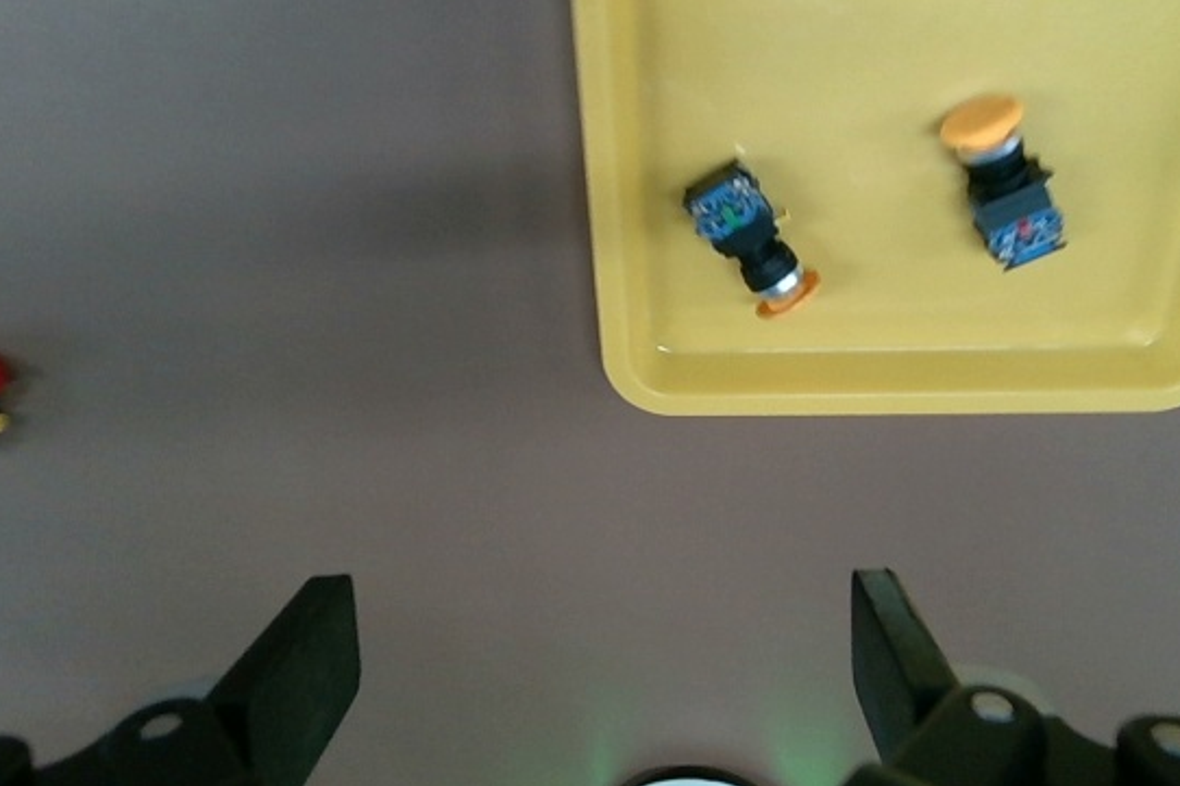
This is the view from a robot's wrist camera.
Q1. Must the yellow tray at [797, 35] go left or right to be in the horizontal centre of the picture?
A1. left

Q2. Toward the yellow tray at [797, 35]: must the orange-yellow cap at [982, 123] shift left or right in the frame?
A2. left

Q3. Is the orange-yellow cap at [982, 123] slimmer than 2 cm?
A3. no

